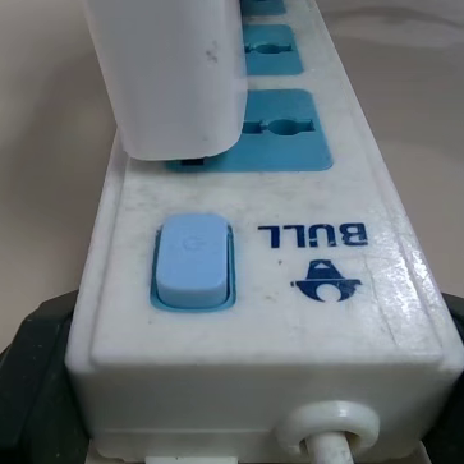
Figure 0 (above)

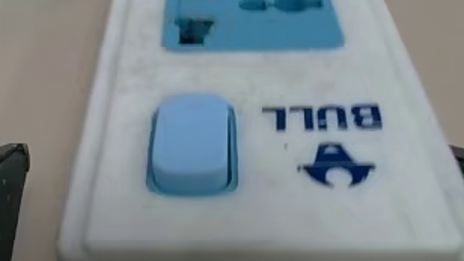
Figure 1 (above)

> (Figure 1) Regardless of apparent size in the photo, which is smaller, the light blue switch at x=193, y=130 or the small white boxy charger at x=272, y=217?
The light blue switch.
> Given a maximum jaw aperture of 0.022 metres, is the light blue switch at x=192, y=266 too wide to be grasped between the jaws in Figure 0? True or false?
False.
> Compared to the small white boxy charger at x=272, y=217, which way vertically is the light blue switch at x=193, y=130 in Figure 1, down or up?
Up.
